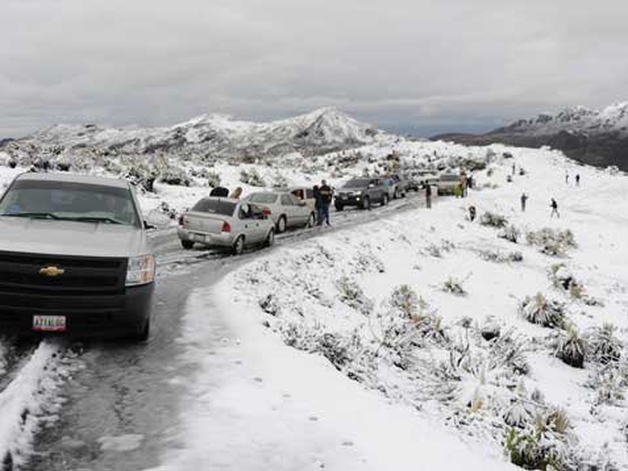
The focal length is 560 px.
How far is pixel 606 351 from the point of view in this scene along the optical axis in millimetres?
11547

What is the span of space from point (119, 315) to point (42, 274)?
834 millimetres

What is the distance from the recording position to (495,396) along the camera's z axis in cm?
661

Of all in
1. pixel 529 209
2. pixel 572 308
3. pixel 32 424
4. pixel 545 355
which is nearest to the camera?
pixel 32 424

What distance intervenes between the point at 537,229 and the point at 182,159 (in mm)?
27665

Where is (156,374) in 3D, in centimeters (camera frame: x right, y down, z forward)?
(-162, 143, 585)

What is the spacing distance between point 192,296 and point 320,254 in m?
6.78

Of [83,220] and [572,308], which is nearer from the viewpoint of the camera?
[83,220]

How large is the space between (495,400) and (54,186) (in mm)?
6176

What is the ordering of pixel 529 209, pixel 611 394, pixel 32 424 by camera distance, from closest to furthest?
pixel 32 424
pixel 611 394
pixel 529 209

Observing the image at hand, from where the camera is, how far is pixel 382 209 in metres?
32.3

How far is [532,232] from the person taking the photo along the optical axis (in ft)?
96.8

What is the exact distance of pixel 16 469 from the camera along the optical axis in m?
3.86

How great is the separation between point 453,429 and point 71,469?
3.53 m

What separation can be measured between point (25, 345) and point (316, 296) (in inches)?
255

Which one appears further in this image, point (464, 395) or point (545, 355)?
point (545, 355)

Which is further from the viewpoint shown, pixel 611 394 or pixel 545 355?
pixel 545 355

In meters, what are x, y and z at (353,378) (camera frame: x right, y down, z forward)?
(0.49, 1.75, 6.78)

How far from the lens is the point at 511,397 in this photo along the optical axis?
6.76 metres

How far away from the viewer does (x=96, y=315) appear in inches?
232

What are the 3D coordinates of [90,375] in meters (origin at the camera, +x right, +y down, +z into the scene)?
(-2.22, 1.40, 5.70)

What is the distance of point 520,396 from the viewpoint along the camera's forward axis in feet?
22.5

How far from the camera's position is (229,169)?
44.7 meters
